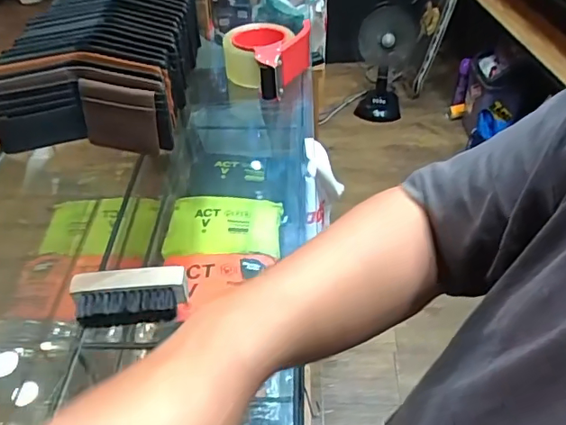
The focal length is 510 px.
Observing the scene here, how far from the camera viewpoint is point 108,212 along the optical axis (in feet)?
4.559

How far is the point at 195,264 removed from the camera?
1247 millimetres

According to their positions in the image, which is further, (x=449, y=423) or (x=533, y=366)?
(x=449, y=423)

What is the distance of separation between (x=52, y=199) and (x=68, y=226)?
3.682ft

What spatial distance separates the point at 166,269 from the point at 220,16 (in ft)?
4.655

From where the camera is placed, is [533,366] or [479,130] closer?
[533,366]

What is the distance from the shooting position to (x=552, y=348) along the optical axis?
0.285 metres

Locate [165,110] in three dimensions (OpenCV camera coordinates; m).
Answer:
(-0.135, -0.118, 0.582)

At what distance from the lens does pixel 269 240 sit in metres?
1.348

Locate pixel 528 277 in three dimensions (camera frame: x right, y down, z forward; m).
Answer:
(0.159, 0.042, 0.328)

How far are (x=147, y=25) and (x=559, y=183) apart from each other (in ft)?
1.858

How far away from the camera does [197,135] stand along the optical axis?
1497mm

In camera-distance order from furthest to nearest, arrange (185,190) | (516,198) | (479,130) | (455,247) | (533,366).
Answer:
(479,130) → (185,190) → (455,247) → (516,198) → (533,366)

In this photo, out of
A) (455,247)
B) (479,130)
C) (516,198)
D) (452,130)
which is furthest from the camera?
(452,130)

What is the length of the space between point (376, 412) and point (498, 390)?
1.425m

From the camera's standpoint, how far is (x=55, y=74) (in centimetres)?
58.8

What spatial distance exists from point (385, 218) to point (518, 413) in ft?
0.550

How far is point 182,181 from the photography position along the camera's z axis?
5.231 feet

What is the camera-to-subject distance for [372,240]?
391 millimetres

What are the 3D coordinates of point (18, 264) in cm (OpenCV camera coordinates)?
(-115.5, 22.6, 220.8)

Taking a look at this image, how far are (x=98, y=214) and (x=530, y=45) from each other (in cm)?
204.6

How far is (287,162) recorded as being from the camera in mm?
1606

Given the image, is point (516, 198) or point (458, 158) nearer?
point (516, 198)
